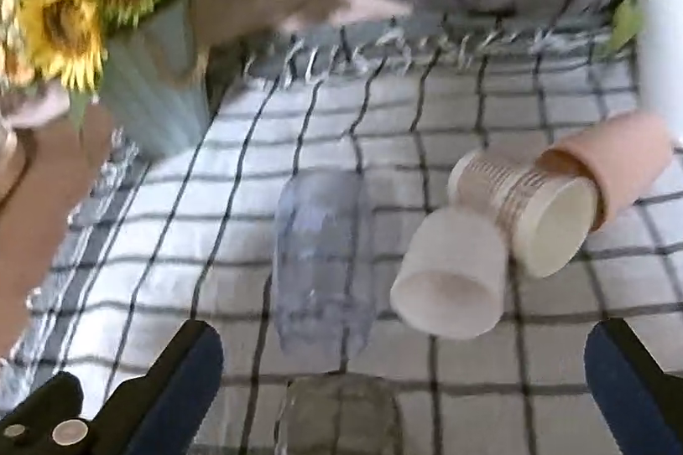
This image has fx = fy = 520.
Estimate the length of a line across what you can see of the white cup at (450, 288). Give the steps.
Actual span: about 8.3 cm
Edge pixels: (432, 336), (480, 216)
Apparent span = sqrt((480 - 432)^2 + (336 - 216)^2) = 129 px
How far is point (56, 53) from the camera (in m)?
0.35
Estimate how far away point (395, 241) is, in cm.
39.2
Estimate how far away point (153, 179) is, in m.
0.49
